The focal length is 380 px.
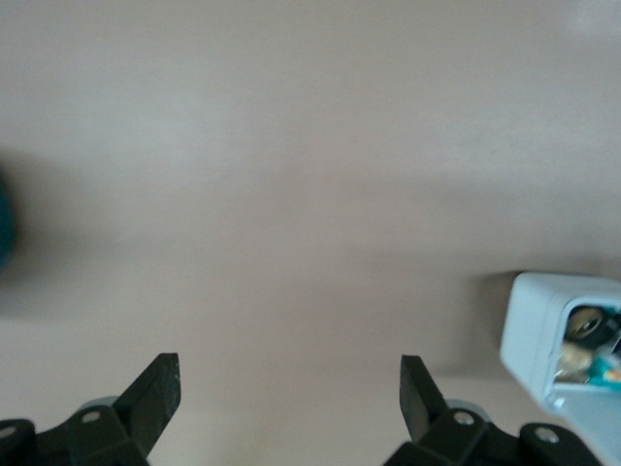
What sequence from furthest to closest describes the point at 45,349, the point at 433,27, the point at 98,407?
1. the point at 45,349
2. the point at 433,27
3. the point at 98,407

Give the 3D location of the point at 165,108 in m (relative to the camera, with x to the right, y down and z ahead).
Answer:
(-0.192, -0.167, 0.484)

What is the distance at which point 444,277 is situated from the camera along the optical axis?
1.738 ft

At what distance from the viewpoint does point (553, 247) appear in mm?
521

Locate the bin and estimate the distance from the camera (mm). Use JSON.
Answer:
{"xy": [542, 325], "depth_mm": 451}

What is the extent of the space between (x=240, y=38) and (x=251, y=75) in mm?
46

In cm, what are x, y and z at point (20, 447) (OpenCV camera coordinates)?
(-7.4, 5.3, 9.5)

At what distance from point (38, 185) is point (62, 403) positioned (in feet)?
1.076

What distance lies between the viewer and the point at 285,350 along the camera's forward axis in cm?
55.1

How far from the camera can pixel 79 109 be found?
484 millimetres

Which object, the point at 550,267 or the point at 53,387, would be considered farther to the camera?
the point at 53,387

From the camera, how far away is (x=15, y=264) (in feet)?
1.719

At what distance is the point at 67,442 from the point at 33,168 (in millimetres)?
527

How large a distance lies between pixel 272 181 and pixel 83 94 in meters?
0.265

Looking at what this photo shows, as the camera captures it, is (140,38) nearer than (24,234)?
Yes

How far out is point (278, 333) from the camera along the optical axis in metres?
0.546

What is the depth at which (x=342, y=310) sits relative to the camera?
539 mm

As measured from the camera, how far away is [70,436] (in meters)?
0.097
